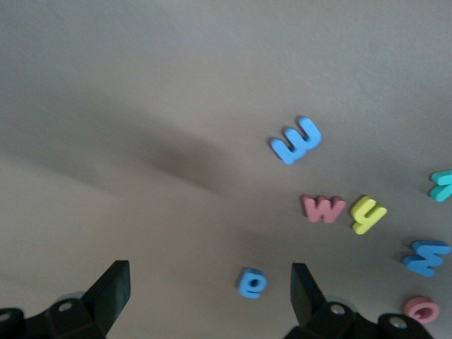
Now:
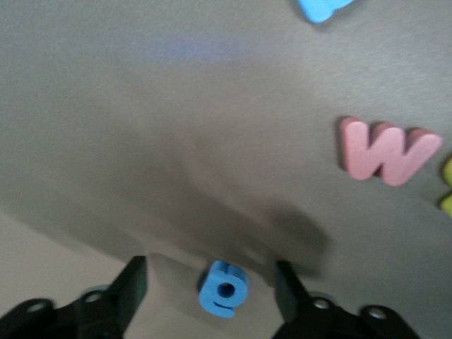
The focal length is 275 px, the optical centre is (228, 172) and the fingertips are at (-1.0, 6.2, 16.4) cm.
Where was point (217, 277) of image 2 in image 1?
[248, 276]
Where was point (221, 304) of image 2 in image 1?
[250, 290]
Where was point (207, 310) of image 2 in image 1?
[242, 295]
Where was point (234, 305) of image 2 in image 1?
[259, 290]
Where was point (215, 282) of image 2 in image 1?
[247, 279]
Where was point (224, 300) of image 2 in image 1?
[253, 288]
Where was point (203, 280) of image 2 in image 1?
[239, 279]
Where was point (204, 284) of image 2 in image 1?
[241, 280]
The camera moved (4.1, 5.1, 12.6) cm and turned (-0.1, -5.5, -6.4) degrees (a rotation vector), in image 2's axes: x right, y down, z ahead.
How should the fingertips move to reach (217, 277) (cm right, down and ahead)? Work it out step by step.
In image 1: (248, 276)
Lens distortion: small
Corrected for the turn = (248, 276) rotated by (0.1, 5.5, 6.4) degrees = (263, 280)
Disparity in x = 263 - 217 = 46 px
Pixels from centre = 263 - 228 = 35 px
Depth = (focal length × move right - pixels from centre × move ahead) / disparity = (275 × 4.1 - 35 × 12.6) / 46 = (1127.5 - 441) / 46 = 686.5 / 46 = 14.9 cm
Right of the camera = (x - centre x) × depth / focal length = (217 - 228) × 14.9 / 275 = -0.6 cm
Down from the camera = (y - centre y) × depth / focal length = (277 - 172) × 14.9 / 275 = 5.7 cm
Offset = (right, down, depth) - fingertips = (-0.6, 5.7, 14.9) - (-1.0, 6.2, 16.4) = (0.4, -0.5, -1.5) cm
Between the fingers? yes
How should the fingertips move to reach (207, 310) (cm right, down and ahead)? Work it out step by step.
In image 1: (242, 295)
Lens distortion: small
Corrected for the turn = (242, 295) rotated by (0.1, 5.5, 6.4) degrees = (255, 298)
Disparity in x = 255 - 207 = 48 px
Pixels from centre = 255 - 228 = 27 px
Depth = (focal length × move right - pixels from centre × move ahead) / disparity = (275 × 4.1 - 27 × 12.6) / 48 = (1127.5 - 340.2) / 48 = 787.3 / 48 = 16.4 cm
Right of the camera = (x - centre x) × depth / focal length = (207 - 228) × 16.4 / 275 = -1.3 cm
Down from the camera = (y - centre y) × depth / focal length = (310 - 172) × 16.4 / 275 = 8.2 cm
Offset = (right, down, depth) - fingertips = (-1.3, 8.2, 16.4) - (-1.0, 6.2, 16.4) = (-0.3, 2.0, 0.0) cm
Between the fingers? no
